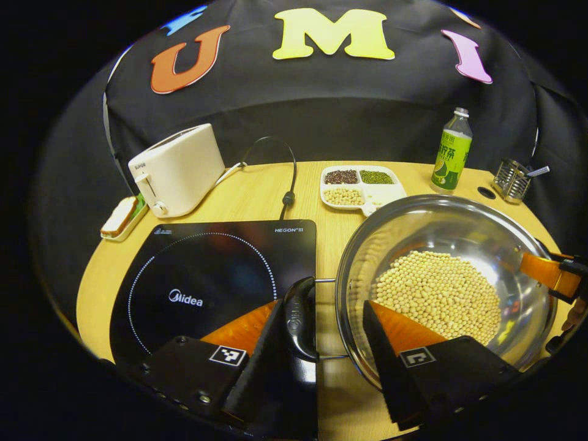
How far is the white toaster at x=179, y=168 from me, looking through this camera in m? Answer in JSON.
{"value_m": 0.308}
How far is the black induction cooktop at x=209, y=275 from me, looking through this camera in m? Answer in JSON.
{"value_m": 0.180}
How far is the steel pot at x=443, y=229 from me, looking through this camera in m? Answer in JSON.
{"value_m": 0.182}
How far is the point at x=285, y=131 from me, looking through this camera in m? Answer in JSON.
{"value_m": 0.521}
How far is the point at x=423, y=345 from me, looking through this camera in m? Answer in JSON.
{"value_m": 0.063}
How far is the point at x=239, y=92 from me, looking through this camera in m? Answer in JSON.
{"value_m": 0.441}
Estimate how far from the lens the point at x=347, y=258 is. In m, please. Answer in JSON.
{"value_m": 0.144}
Compare the depth of the point at x=203, y=264 and the point at x=222, y=199. Which is farther? Answer in JSON.
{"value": "point at x=222, y=199"}
